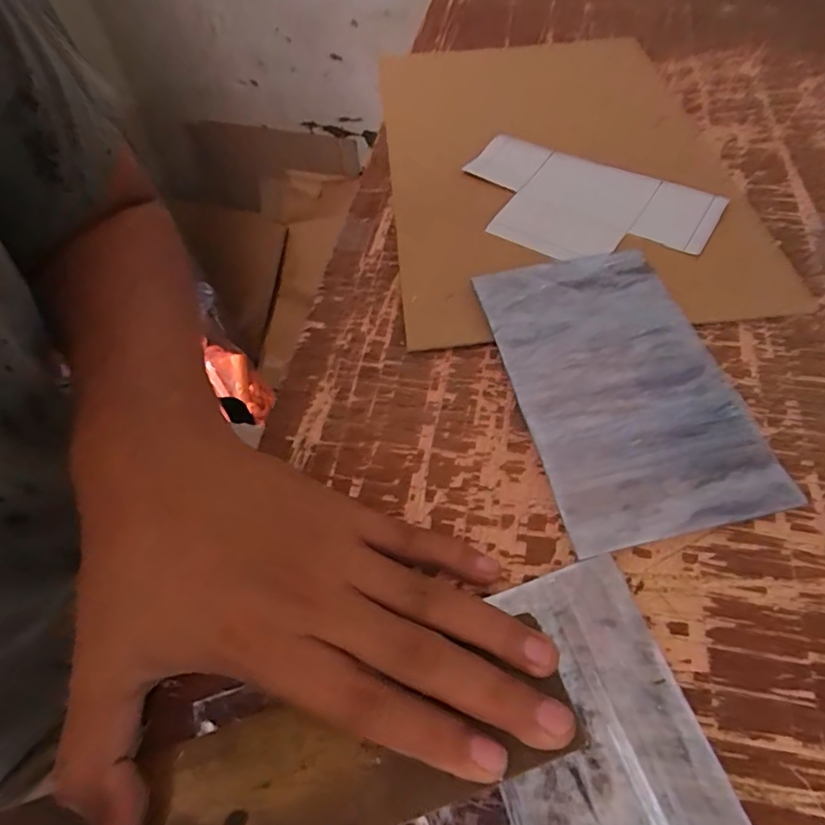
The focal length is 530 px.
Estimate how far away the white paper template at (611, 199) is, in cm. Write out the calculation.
Opposite edges: (463, 168), (710, 239)
Real size ~ 17.2 cm
Size in pixels = sqrt((710 - 463)**2 + (239 - 168)**2) = 257 px
Depth = focal length * real size / size in pixels = 530 * 17.2 / 257 = 35.5 cm
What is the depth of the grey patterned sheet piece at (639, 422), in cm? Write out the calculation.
Opposite edges: (587, 257), (692, 532)
Real size ~ 15.2 cm
Size in pixels = sqrt((692 - 587)**2 + (532 - 257)**2) = 294 px
Depth = focal length * real size / size in pixels = 530 * 15.2 / 294 = 27.4 cm
